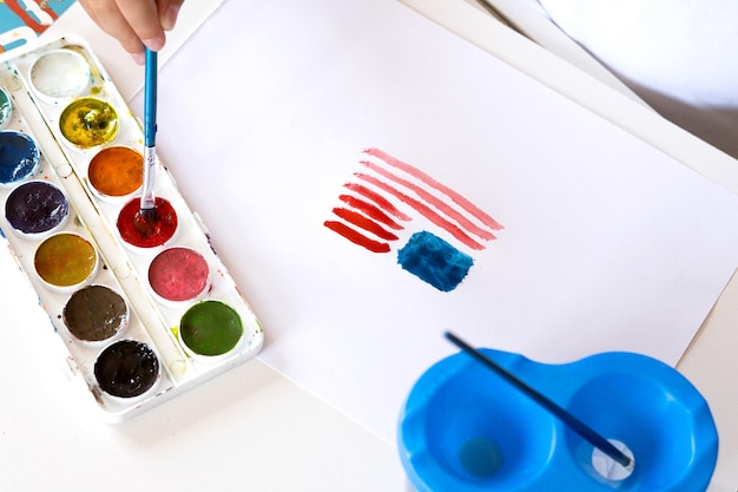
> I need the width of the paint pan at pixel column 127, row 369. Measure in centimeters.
3.0
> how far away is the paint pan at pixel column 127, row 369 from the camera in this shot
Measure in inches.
24.8
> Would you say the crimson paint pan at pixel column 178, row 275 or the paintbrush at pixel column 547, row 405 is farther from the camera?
crimson paint pan
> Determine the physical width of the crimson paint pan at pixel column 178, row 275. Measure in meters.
0.029
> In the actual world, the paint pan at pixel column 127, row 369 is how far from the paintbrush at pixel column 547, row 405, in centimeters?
20.3
